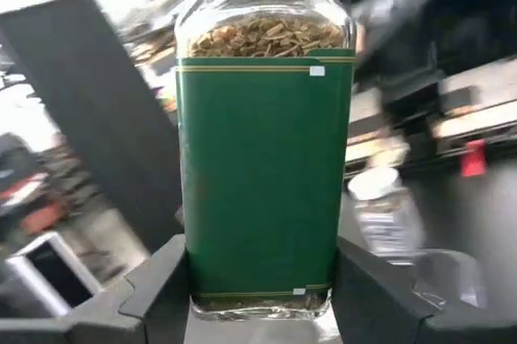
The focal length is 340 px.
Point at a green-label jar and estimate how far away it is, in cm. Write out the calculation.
Location: (266, 168)
Edges: (180, 160), (344, 158)
Apparent size = √((344 - 180)² + (160 - 158)²) = 164 px
True size ≈ 4.2 cm
Depth = focal length × true size / apparent size = 340 × 4.2 / 164 = 8.7 cm
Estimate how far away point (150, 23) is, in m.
4.268
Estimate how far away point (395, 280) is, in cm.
7.4
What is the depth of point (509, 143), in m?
0.463
